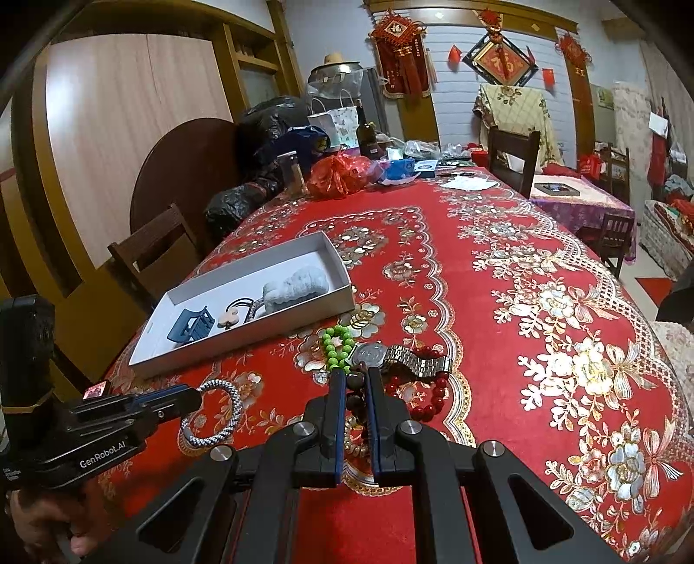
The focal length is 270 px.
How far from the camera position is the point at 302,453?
7.1 centimetres

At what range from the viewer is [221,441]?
0.692 ft

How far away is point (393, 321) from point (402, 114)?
280.5cm

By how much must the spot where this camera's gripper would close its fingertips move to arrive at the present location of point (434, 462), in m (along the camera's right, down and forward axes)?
(0.021, 0.004, -0.069)

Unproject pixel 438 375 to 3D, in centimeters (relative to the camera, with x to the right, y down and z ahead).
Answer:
(7.6, 5.8, 21.6)

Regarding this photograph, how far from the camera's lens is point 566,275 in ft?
0.907

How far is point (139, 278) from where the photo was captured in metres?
0.703

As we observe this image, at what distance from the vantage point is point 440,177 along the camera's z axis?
77.4 centimetres

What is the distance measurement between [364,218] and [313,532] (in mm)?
566

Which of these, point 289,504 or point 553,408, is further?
point 553,408

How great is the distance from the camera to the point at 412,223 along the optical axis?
0.501 metres

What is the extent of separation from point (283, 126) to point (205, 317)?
1292mm

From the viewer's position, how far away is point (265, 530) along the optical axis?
0.128 feet

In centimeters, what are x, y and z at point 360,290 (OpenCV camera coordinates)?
(1.4, -2.3, 35.3)

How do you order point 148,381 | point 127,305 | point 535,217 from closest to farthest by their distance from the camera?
point 148,381, point 535,217, point 127,305

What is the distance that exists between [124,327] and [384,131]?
2070 mm

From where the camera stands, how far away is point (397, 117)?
7.273 feet

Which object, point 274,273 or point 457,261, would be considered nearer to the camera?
point 457,261

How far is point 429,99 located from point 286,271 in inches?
108.00

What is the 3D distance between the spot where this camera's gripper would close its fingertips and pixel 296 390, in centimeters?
13.4

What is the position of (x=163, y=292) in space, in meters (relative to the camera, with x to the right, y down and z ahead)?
(-0.677, -0.060, 0.804)

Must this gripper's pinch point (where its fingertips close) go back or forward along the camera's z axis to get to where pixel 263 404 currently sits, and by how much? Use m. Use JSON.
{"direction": "forward", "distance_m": 0.109}

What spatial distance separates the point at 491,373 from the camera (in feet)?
0.684

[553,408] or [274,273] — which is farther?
[274,273]

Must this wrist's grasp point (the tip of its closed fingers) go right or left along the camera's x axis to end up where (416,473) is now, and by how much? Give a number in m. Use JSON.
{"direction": "right", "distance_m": 0.017}

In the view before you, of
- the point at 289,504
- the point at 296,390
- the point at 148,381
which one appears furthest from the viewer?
the point at 148,381

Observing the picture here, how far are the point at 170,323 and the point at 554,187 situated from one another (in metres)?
2.343
